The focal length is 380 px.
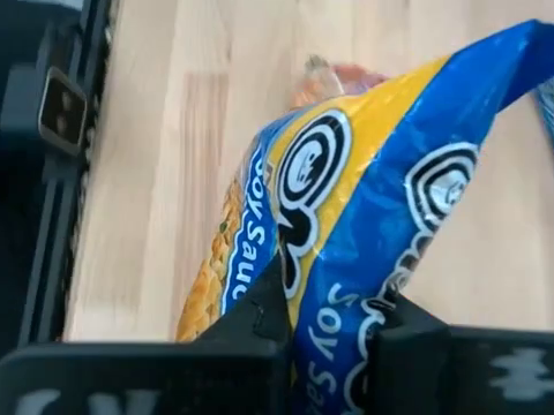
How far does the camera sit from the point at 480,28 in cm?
30.0

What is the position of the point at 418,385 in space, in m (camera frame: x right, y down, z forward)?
(0.018, 0.022, 0.047)

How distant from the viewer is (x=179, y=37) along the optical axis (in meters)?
0.294

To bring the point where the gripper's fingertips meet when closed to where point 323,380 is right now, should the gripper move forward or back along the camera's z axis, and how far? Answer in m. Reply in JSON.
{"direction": "back", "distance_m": 0.044}

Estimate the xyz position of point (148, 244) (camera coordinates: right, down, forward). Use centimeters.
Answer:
(-9.1, 2.6, 26.3)

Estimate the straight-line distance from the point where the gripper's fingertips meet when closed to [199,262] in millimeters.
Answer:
165

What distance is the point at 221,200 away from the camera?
27.0cm

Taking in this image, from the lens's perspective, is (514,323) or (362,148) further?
(514,323)

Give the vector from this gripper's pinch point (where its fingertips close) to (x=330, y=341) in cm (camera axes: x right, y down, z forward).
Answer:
(0.2, 0.5, -4.5)

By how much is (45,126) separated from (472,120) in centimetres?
23.8

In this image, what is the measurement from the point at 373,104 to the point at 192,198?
0.700 ft

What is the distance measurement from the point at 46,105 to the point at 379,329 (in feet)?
0.785

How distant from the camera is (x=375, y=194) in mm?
65

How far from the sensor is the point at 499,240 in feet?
0.881

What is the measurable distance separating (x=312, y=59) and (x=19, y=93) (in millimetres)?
191

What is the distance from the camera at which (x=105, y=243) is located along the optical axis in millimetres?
263

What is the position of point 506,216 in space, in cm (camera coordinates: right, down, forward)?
(16.4, 0.6, 27.2)

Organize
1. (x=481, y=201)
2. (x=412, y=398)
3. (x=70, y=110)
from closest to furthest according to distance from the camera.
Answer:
(x=412, y=398), (x=70, y=110), (x=481, y=201)

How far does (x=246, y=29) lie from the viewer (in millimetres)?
296

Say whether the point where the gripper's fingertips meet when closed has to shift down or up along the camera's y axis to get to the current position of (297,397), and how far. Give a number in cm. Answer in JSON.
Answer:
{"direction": "down", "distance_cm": 1.7}

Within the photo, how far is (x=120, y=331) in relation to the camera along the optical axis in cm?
25.2

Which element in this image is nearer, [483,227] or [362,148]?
[362,148]

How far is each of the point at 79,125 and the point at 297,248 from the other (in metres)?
0.240

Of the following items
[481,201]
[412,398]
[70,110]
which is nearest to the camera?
[412,398]

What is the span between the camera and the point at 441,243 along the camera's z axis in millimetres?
268

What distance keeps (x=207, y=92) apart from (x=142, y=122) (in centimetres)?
5.4
